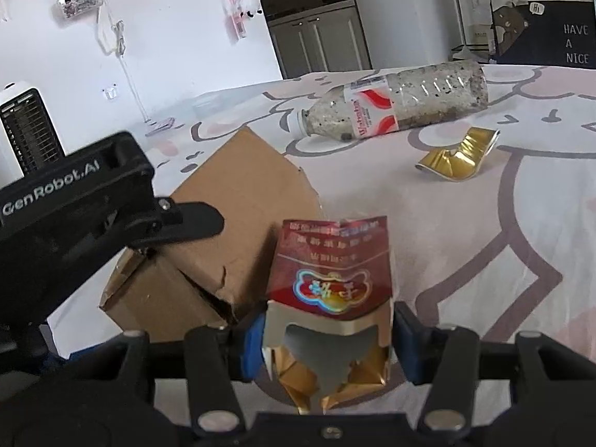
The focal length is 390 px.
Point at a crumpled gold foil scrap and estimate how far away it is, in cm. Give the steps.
Position in the image: (458, 155)
Endpoints: (455, 145), (473, 176)
Span in pixels = √((473 - 455)² + (176 - 145)²) = 36 px
Physical span ≈ 2.8 cm
Distance from the camera = focal length × physical span / span in pixels = 390 × 2.8 / 36 = 30.3 cm
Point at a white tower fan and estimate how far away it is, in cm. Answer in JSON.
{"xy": [23, 124], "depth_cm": 43.5}
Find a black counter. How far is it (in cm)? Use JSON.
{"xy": [575, 31], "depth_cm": 153.6}
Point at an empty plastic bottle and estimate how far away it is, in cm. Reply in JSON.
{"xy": [399, 101], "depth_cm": 39.3}
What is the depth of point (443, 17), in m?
2.153
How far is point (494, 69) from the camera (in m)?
0.565
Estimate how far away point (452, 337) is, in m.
0.089
